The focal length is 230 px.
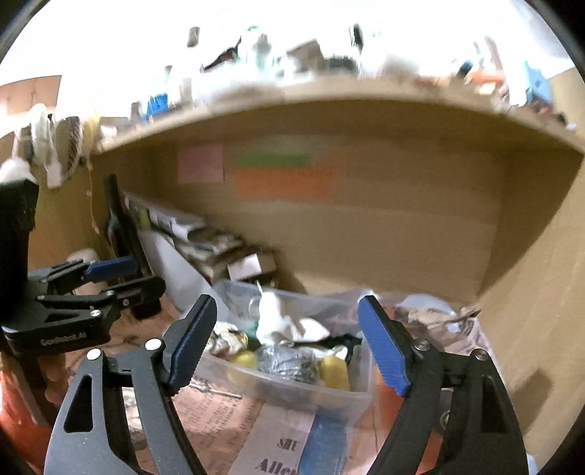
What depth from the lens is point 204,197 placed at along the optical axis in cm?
49.8

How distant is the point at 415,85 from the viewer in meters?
0.114

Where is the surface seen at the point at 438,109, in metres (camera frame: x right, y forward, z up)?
(0.126, 0.132, 0.111)

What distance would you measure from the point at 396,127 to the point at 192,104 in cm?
25.2

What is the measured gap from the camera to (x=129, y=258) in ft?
0.607

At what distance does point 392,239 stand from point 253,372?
30.8cm

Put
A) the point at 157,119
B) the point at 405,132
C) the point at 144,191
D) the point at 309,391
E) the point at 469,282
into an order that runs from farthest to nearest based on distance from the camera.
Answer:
the point at 144,191 → the point at 469,282 → the point at 405,132 → the point at 157,119 → the point at 309,391

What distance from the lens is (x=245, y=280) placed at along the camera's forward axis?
0.432 metres

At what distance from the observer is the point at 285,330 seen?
278 millimetres

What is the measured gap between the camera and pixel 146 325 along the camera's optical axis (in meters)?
0.350

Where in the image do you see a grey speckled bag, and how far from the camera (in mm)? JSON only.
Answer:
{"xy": [289, 360], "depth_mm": 231}

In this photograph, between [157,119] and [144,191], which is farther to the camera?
[144,191]

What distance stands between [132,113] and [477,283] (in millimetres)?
728

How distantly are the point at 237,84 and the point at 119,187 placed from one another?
1.446 ft

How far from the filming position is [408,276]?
37.5cm

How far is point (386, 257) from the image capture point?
382mm

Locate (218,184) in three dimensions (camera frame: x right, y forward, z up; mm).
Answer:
(-152, 472, 128)

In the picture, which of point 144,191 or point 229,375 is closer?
point 229,375
